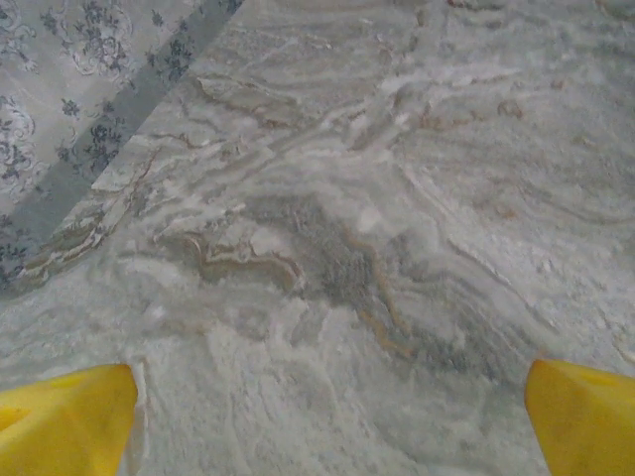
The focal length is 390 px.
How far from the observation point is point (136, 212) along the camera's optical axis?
23.2cm

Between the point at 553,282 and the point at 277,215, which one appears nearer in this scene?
the point at 553,282

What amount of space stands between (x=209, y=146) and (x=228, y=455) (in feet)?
0.59

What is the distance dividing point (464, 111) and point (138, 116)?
0.840 feet

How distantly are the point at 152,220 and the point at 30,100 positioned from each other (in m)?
0.12

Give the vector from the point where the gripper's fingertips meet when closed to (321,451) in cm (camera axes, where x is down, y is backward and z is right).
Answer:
(4.6, -5.5, -0.1)

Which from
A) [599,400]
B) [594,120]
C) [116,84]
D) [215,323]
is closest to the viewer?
[599,400]

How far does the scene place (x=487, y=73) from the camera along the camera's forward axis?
0.24 metres

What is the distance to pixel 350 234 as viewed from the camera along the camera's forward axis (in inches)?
7.78

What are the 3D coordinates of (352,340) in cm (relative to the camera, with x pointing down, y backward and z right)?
(4.4, -16.8, 1.3)

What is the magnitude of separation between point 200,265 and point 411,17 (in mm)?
238

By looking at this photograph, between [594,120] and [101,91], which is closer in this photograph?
[594,120]

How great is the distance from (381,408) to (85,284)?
168 millimetres

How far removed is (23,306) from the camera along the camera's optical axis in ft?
0.68

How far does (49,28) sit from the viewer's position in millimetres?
245

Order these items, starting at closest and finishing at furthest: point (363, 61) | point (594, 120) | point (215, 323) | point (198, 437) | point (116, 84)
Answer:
point (198, 437) < point (215, 323) < point (594, 120) < point (363, 61) < point (116, 84)

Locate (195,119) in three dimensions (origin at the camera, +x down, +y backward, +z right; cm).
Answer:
(-8.3, -26.9, -8.8)

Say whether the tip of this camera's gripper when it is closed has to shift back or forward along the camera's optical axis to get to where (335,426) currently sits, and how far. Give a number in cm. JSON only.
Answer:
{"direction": "forward", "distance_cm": 5.8}

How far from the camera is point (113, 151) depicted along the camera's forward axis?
30.8cm

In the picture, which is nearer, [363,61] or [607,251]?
[607,251]

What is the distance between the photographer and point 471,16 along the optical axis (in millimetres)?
278

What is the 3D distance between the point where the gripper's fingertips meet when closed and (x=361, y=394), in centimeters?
7.0

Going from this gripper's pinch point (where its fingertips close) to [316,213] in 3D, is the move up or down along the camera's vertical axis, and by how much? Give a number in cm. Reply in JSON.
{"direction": "up", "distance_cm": 4.8}

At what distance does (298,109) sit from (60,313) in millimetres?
183

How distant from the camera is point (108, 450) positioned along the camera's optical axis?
0.277 ft

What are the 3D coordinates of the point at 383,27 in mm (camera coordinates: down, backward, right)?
(-158, -289, 46)

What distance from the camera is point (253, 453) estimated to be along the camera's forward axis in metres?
0.15
